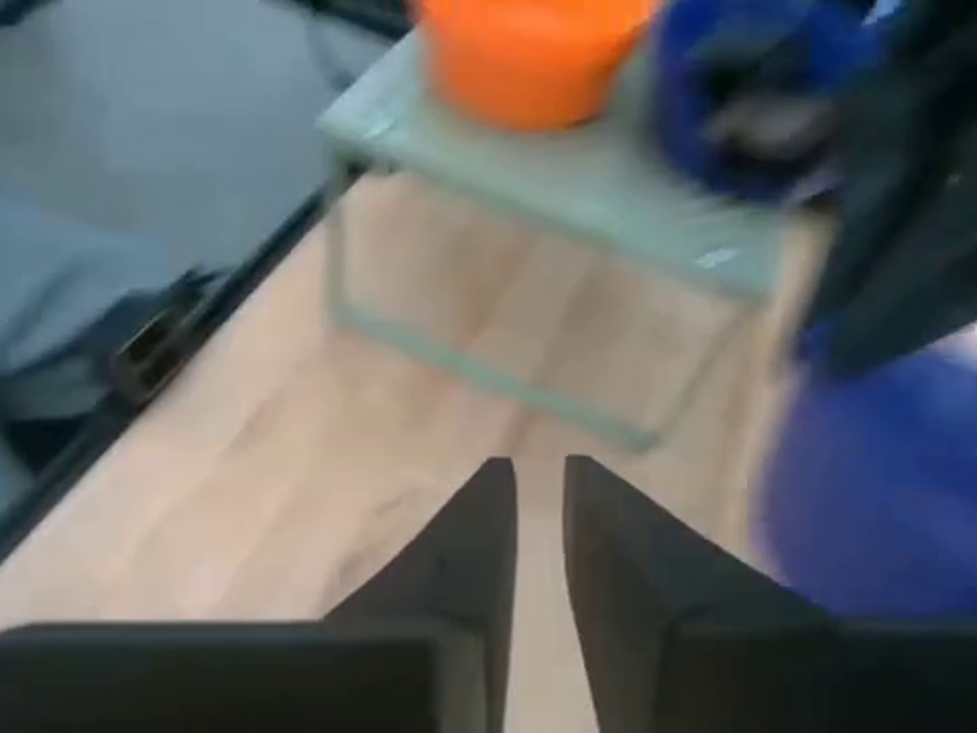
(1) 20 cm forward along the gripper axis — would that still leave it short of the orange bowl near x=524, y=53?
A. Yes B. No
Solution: A
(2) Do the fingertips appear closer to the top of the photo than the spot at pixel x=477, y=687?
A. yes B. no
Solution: A
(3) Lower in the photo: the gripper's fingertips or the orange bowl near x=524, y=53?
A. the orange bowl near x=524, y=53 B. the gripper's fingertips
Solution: B
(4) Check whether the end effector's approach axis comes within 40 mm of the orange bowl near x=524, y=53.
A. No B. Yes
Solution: A
